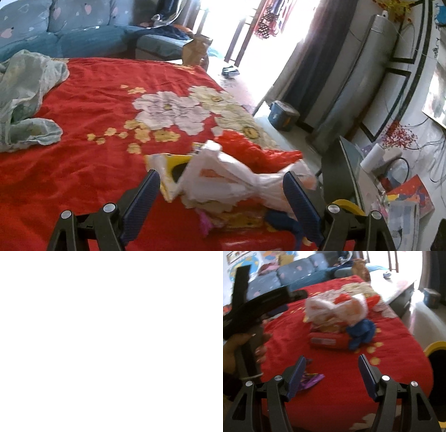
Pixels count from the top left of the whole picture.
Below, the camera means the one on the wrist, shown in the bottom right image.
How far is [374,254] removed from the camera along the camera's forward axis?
5.876 feet

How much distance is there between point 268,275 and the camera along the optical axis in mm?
1814

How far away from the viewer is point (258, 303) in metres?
0.107

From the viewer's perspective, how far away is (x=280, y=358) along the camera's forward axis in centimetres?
24.1

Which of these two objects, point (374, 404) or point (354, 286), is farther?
point (354, 286)

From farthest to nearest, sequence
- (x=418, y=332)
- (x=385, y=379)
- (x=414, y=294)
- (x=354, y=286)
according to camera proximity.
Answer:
(x=414, y=294)
(x=418, y=332)
(x=354, y=286)
(x=385, y=379)

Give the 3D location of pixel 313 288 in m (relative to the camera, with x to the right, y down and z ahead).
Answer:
(-0.138, -0.341, 0.616)

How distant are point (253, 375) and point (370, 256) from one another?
3024mm

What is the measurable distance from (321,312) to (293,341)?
112mm

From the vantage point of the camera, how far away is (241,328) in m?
0.105

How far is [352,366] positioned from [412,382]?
0.431 feet

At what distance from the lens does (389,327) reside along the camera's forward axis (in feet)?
0.780

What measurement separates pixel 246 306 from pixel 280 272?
8.922ft

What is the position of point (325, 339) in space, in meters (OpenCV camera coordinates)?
(-0.021, -0.005, 0.228)

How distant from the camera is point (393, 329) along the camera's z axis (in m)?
0.229

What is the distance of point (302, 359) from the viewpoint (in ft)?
0.350

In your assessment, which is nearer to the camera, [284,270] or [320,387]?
[320,387]
